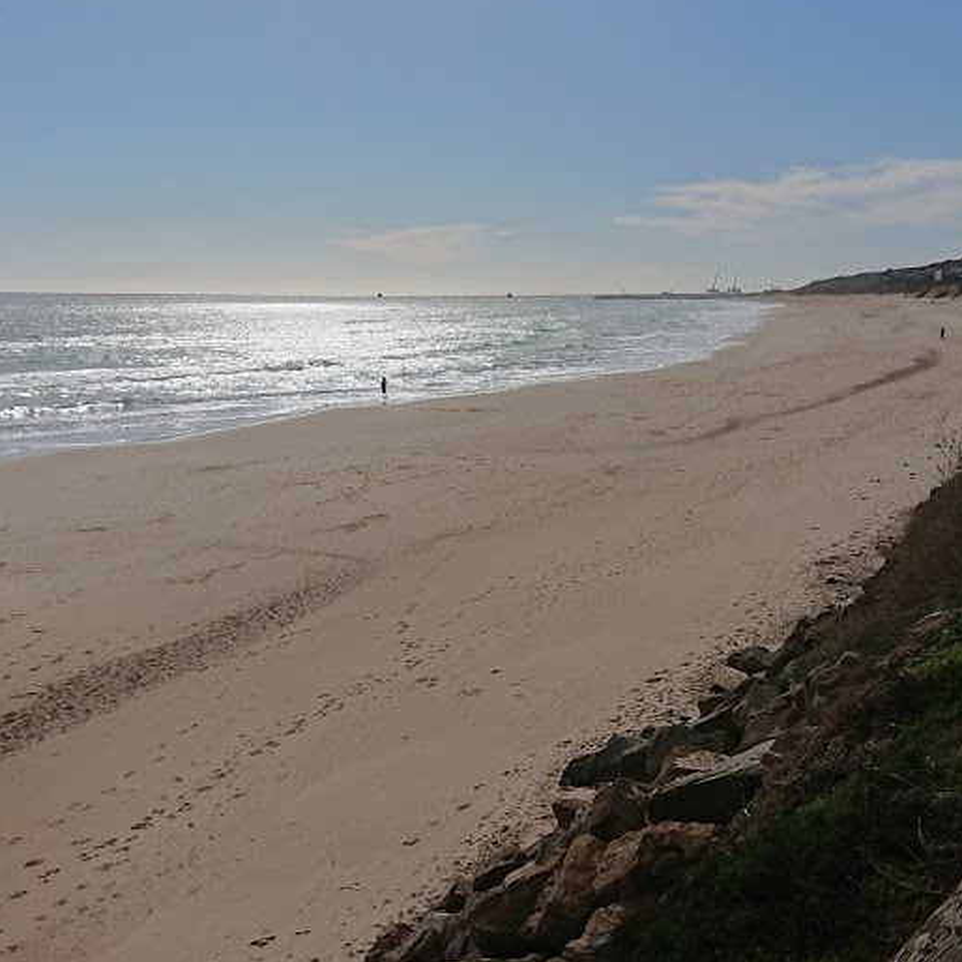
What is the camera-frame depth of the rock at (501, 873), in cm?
627.3
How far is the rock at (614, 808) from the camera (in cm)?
591.4
